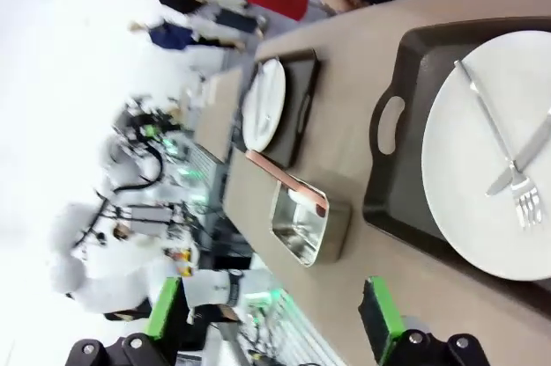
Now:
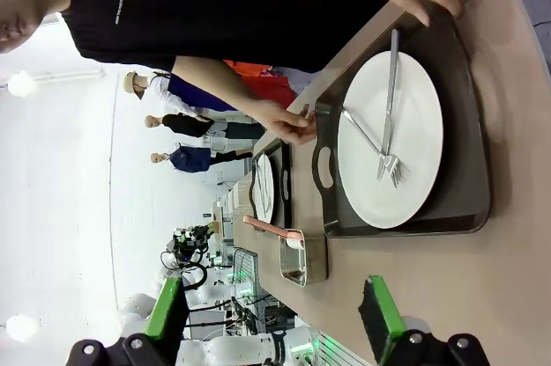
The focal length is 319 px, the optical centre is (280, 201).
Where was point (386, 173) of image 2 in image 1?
[508, 195]
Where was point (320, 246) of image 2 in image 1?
[341, 221]
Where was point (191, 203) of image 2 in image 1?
[159, 83]
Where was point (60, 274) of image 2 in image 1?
[7, 139]
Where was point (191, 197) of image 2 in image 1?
[160, 77]
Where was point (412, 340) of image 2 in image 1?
on the gripper
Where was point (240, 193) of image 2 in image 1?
[218, 90]
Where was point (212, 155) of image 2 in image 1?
[194, 36]
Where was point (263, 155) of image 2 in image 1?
[275, 61]
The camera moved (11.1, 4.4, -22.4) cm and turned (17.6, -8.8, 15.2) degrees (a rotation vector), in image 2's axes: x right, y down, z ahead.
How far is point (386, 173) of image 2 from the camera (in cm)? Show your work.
Same point in image 1: (508, 195)
Lens distortion: too large to triangulate
Depth ≈ 45.6 cm
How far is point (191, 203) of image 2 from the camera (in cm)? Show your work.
Same point in image 1: (159, 83)
Lens distortion: too large to triangulate
Depth ≈ 470.2 cm
